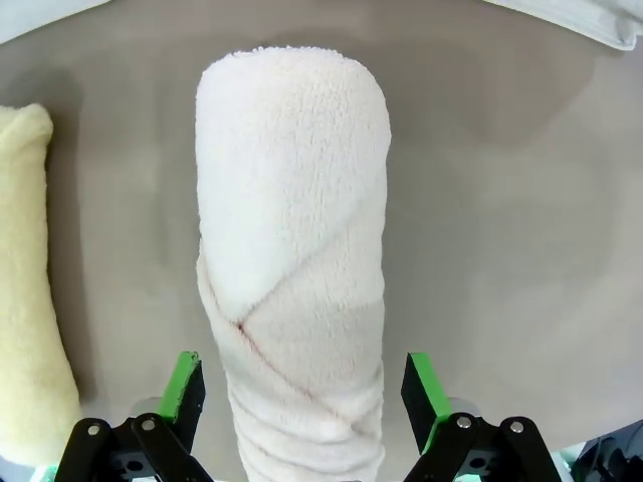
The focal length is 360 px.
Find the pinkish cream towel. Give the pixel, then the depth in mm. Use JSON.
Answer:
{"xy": [292, 231], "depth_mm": 114}

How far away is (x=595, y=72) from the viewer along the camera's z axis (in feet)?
0.500

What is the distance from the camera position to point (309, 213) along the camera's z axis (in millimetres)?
114

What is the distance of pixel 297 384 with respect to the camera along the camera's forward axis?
0.427 ft

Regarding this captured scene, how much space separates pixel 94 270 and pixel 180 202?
0.074 m

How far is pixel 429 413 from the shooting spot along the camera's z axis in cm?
9.7

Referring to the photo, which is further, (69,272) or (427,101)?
(69,272)

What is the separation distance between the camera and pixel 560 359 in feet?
0.695

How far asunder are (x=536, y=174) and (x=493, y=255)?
51 millimetres

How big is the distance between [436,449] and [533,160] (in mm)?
160

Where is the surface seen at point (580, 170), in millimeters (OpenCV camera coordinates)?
(150, -45, 171)

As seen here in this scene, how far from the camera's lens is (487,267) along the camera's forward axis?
0.189 m

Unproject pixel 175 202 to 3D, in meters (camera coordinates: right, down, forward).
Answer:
(-0.076, -0.023, 0.178)

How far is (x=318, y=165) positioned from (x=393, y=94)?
0.259 feet

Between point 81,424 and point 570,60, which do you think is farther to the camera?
point 570,60

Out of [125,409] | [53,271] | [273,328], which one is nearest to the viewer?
[273,328]

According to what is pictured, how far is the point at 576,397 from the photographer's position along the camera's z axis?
225 mm

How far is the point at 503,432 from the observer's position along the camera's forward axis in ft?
0.269
